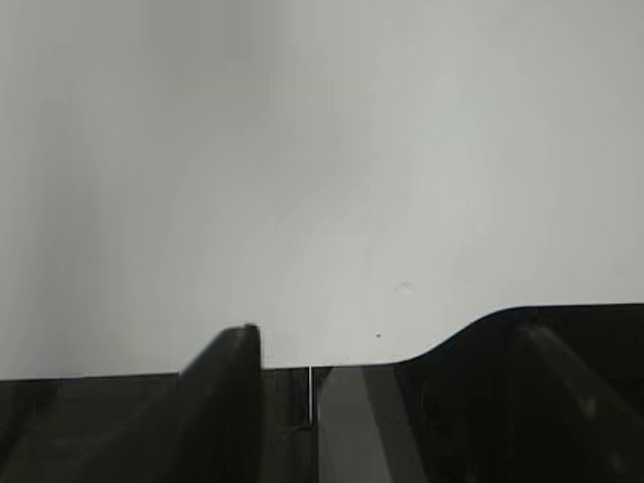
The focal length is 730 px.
<question>At what distance from the camera does pixel (247,456) appear?
A. 0.309 metres
B. 0.186 metres
C. 0.112 metres</question>
<answer>C</answer>
<question>How far away from the viewer does pixel (320,287) sit?
A. 0.153 metres
B. 0.315 metres
C. 0.649 metres</question>
<answer>B</answer>
<question>How far is pixel (200,335) from where the picture was taken?
A. 0.317 metres
B. 0.462 metres
C. 0.672 metres
D. 0.218 metres</question>
<answer>A</answer>
<question>Give the depth of pixel (180,145) relative to the camera.
A. 0.202 metres
B. 0.302 metres</question>
<answer>B</answer>
<question>In this picture, how far from the camera is pixel (97,94)?
A. 0.519 metres
B. 0.171 metres
C. 0.904 metres
D. 0.298 metres</question>
<answer>D</answer>
<question>Distance of pixel (320,287) relative to pixel (247,456)?
A. 0.389 metres
B. 0.204 metres
C. 0.743 metres</question>
<answer>B</answer>
<question>Where along the depth axis is pixel (202,62), counting from the camera?
A. 0.563 metres
B. 0.296 metres
C. 0.156 metres
D. 0.082 metres</question>
<answer>B</answer>
